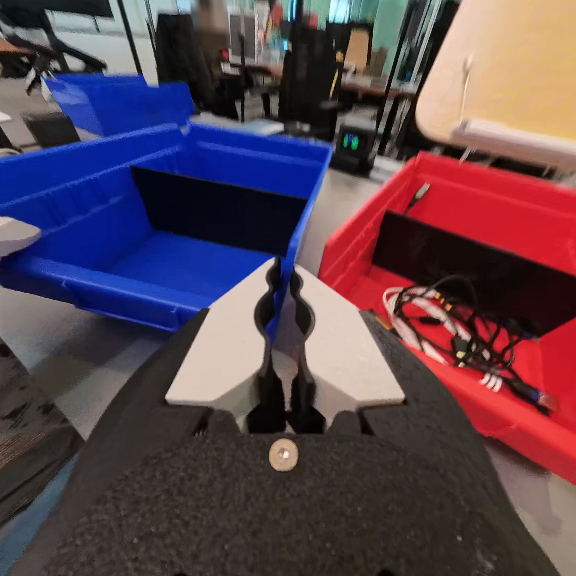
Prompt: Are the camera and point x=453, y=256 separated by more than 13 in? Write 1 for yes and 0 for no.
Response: 0

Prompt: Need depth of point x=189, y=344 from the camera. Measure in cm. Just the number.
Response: 8.0

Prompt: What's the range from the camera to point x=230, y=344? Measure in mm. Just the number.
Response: 80

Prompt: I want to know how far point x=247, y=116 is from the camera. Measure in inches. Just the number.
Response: 134.9

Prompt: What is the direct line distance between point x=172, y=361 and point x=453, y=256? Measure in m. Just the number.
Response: 0.277

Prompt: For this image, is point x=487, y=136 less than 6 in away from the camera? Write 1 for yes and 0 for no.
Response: 0

